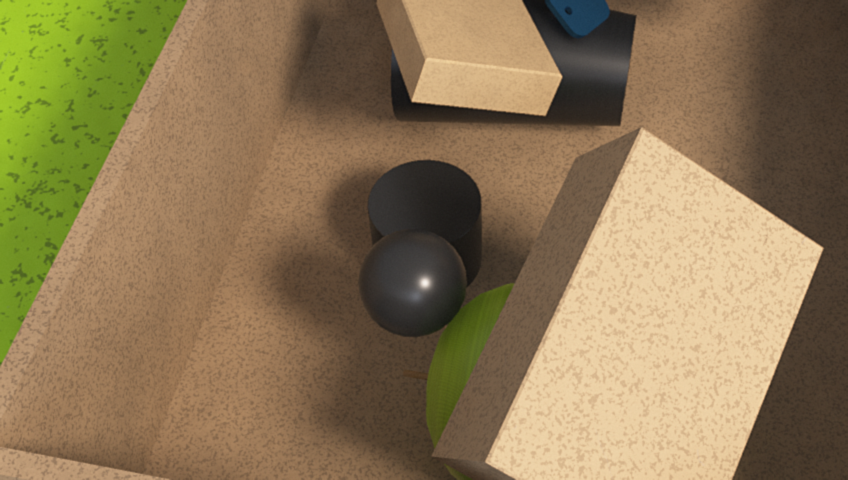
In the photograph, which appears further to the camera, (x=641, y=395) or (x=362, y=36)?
(x=362, y=36)

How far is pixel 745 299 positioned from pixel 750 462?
0.12 m

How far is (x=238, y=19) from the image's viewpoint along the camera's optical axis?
18.89 inches

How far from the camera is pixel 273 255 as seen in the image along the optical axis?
1.682 feet

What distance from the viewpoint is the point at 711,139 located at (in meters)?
0.54

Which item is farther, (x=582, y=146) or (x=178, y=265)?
(x=582, y=146)

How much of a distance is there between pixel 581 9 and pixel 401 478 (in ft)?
0.71

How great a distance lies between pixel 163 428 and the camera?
46.1cm

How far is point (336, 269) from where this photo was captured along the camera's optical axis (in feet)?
1.66

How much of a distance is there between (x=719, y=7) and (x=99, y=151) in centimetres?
33.1

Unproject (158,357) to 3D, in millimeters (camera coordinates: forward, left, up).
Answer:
(447, 106, -47)

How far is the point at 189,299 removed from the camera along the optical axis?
1.547 feet

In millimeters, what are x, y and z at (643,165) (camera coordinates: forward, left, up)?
(344, -67, 23)

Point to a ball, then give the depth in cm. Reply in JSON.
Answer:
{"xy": [412, 283], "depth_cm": 39.4}

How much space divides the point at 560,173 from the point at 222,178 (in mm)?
159

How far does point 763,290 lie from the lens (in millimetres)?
352

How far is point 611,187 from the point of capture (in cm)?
34.2

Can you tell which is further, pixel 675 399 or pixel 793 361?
pixel 793 361
